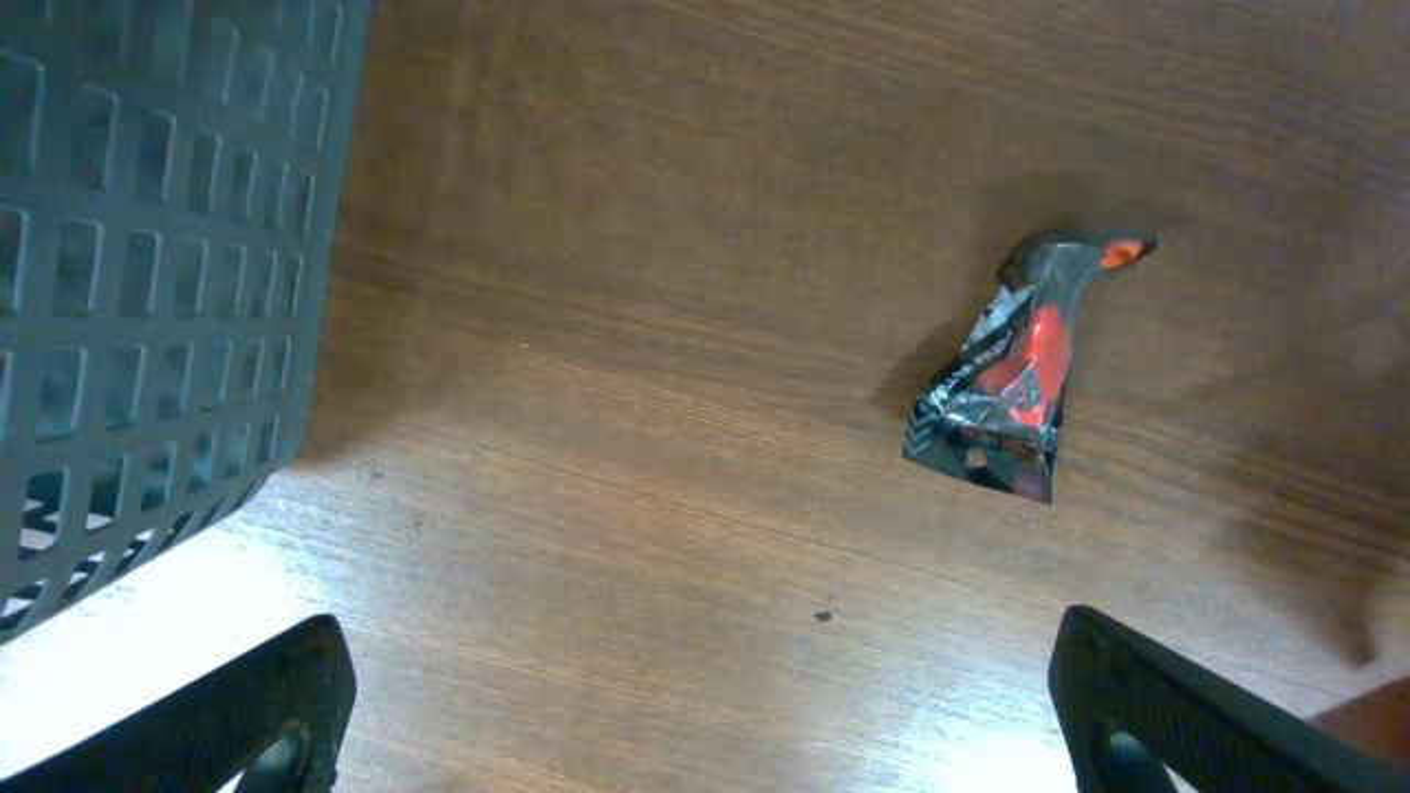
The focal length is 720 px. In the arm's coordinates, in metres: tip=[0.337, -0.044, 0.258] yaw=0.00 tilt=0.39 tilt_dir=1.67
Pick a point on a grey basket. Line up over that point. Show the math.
Grey basket: at (179, 98)
Going straight down, the gripper lands at: (727, 431)
Gap right in the picture ≈ -0.174 m
Gap up in the picture ≈ 0.118 m
Picture right, in the arm's axes = (cos(yaw), sin(yaw)) = (cos(0.00), sin(0.00)) = (1.000, 0.000)
Picture up, in the arm's axes = (-sin(yaw), cos(yaw)) = (0.000, 1.000)
Move = gap right · picture right + gap up · picture up = -0.174 · (1.000, 0.000) + 0.118 · (0.000, 1.000) = (-0.174, 0.118) m
New position = tip + move = (0.337, -0.044) + (-0.174, 0.118) = (0.163, 0.074) m
Distance to move = √((-0.174)² + 0.118²) = 0.210 m
Lined up to begin with (within 0.02 m)? 0.210 ≥ 0.02, so no
